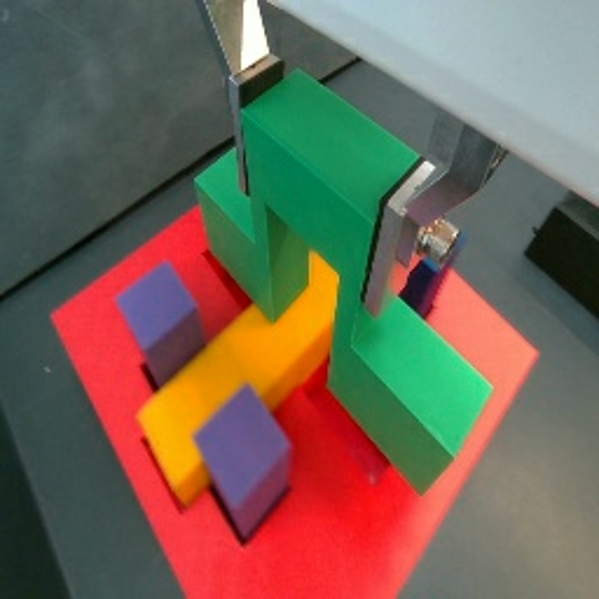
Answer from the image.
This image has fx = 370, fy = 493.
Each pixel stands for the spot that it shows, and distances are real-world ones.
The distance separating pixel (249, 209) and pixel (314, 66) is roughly 30 centimeters.
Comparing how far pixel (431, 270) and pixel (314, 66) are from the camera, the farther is pixel (314, 66).
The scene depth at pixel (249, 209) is 19 centimeters.
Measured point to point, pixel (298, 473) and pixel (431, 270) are 11 centimeters apart.
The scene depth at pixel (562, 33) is 5 centimeters.
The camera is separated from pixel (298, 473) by 20 centimeters.
